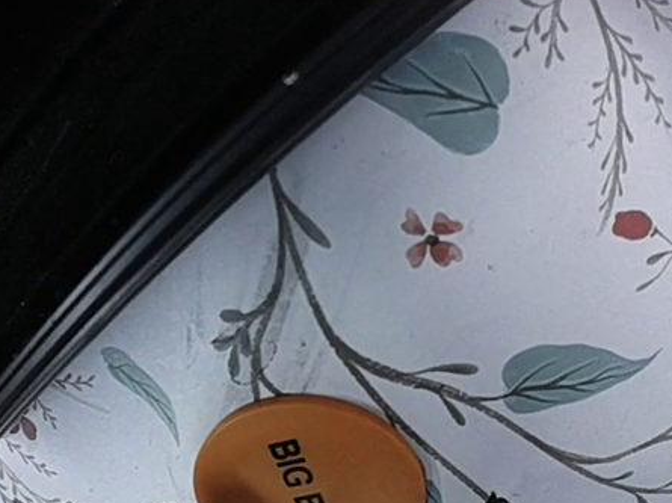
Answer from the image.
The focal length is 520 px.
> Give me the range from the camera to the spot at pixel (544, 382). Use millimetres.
About 91 mm.
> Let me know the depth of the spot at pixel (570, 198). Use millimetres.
About 83 mm.
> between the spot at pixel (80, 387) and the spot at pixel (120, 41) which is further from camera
The spot at pixel (80, 387).
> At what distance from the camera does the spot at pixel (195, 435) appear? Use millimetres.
About 99 mm.
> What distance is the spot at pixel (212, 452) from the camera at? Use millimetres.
About 96 mm.
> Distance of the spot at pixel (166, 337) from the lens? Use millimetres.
About 94 mm.
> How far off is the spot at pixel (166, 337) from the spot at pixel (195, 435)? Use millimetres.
About 22 mm.
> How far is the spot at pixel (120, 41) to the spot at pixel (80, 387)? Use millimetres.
About 70 mm.
